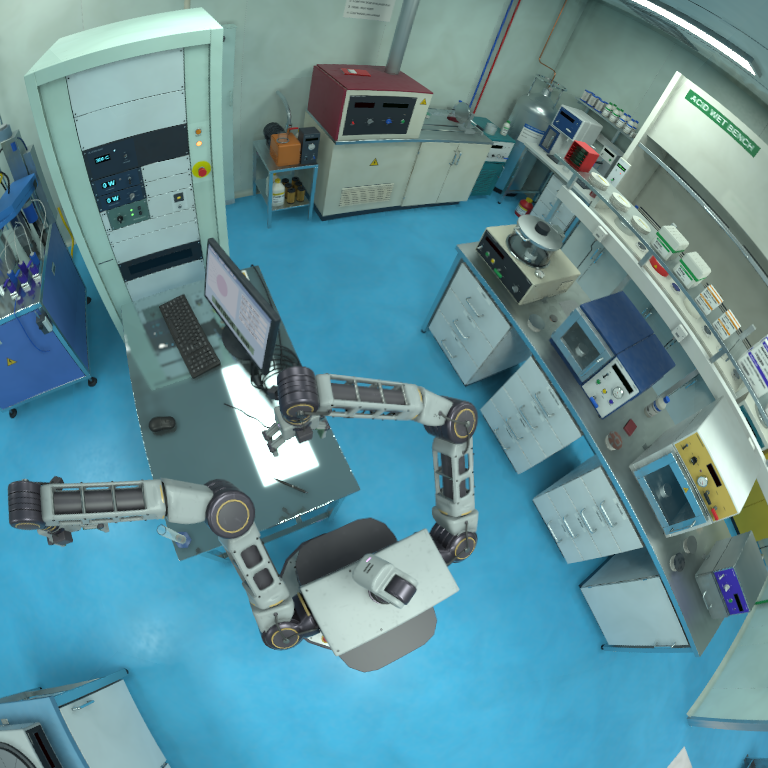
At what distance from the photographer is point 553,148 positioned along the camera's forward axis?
3.285 meters

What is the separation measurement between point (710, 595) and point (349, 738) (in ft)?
6.668

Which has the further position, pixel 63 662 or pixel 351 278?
pixel 351 278

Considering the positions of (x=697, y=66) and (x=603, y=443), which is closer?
(x=603, y=443)

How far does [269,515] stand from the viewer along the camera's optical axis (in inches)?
51.09

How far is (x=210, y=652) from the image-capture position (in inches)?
62.46

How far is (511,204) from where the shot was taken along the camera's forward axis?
4167mm

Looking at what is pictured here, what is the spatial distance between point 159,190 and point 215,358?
0.796 meters

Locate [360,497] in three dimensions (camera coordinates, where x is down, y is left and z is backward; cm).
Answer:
(65.0, 13.5, -219.9)

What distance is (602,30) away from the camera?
247.5 centimetres

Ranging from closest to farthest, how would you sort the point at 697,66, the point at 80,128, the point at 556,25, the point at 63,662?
1. the point at 80,128
2. the point at 63,662
3. the point at 697,66
4. the point at 556,25

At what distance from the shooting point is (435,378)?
2.710 m

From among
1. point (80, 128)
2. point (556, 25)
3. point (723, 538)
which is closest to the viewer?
point (80, 128)

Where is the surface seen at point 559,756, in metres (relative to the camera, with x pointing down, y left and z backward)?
(2.387, -1.124, -1.544)

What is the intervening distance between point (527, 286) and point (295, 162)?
6.596ft

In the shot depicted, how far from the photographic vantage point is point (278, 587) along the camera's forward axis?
0.773 m

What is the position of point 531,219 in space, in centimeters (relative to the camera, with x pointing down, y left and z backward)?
(-88.1, -79.0, -189.2)

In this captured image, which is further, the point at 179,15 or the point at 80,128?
the point at 179,15

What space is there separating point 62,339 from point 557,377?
2648 millimetres

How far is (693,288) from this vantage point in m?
1.443

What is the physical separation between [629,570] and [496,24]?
4566 millimetres

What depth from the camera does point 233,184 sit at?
2.982m

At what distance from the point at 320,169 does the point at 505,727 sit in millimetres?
4183
